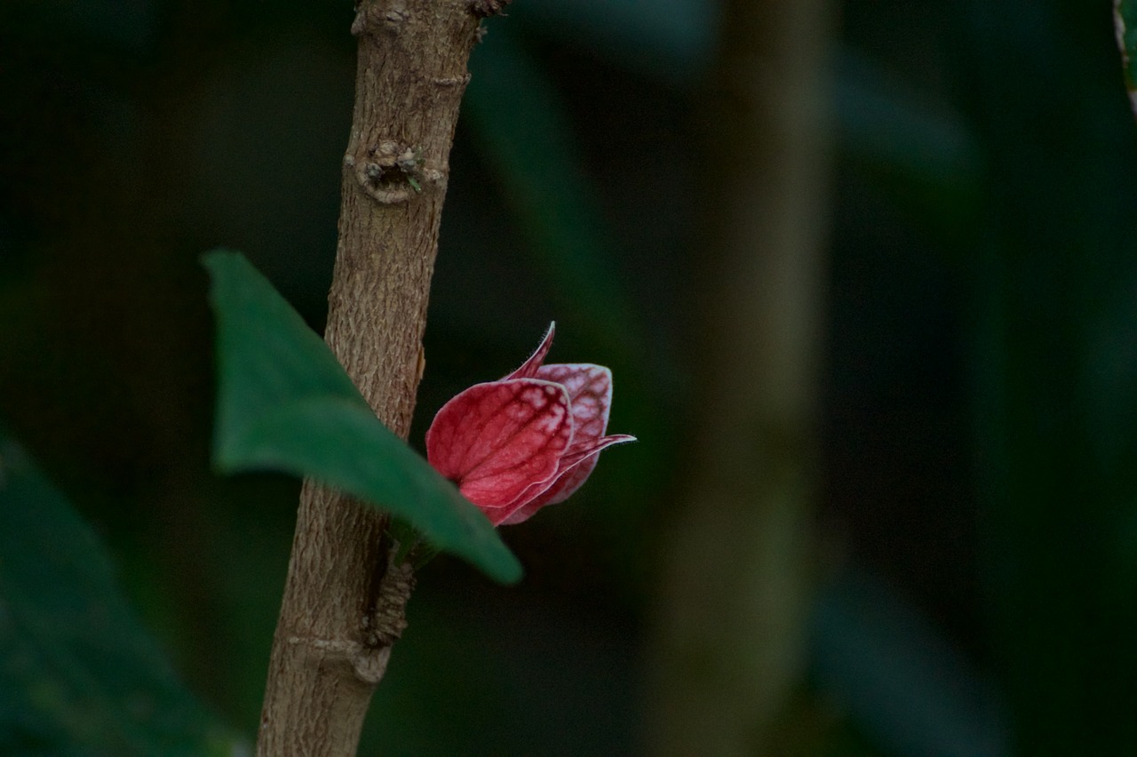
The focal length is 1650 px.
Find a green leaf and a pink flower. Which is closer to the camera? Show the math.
Green leaf: at (324, 420), depth ≈ 20.8 cm
Pink flower: at (524, 435), depth ≈ 25.7 cm
Comparison: 20.8 < 25.7
Answer: green leaf
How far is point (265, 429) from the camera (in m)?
0.201
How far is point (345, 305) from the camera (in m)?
0.253
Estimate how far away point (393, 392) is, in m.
0.254
